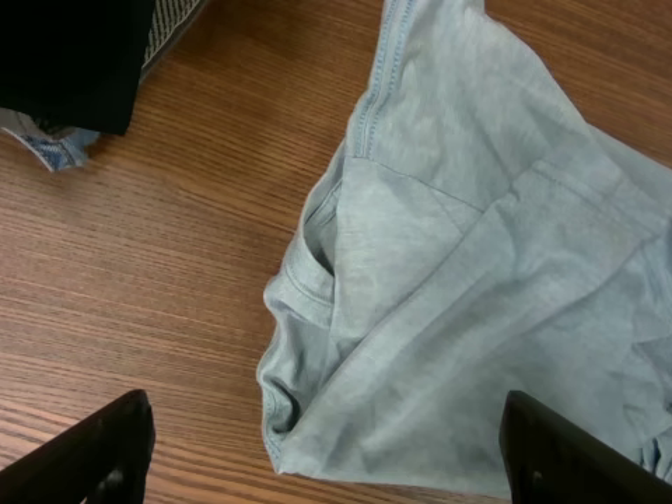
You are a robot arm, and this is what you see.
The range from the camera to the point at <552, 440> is 2.9 inches.
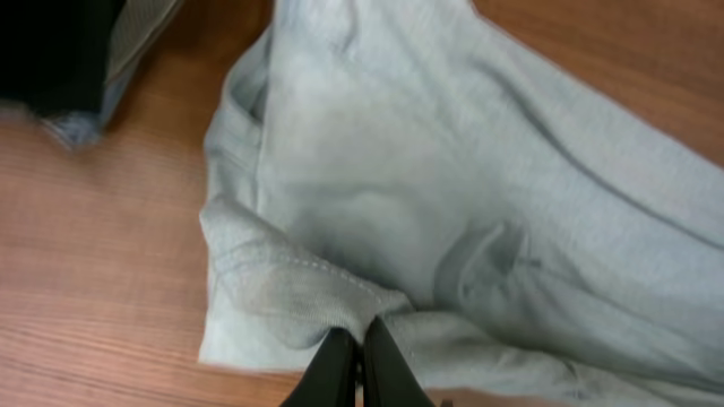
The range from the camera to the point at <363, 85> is 9.2 inches.
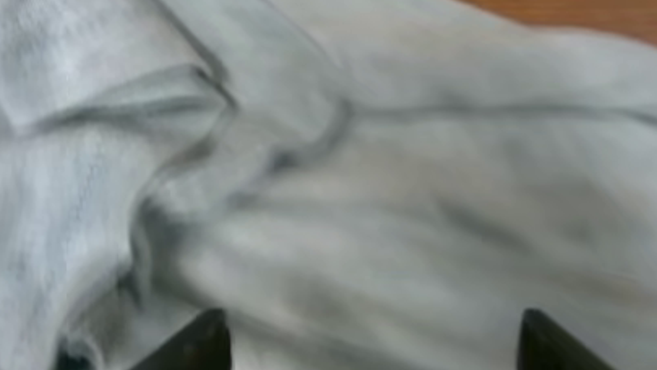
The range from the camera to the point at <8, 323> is 5.1 inches.
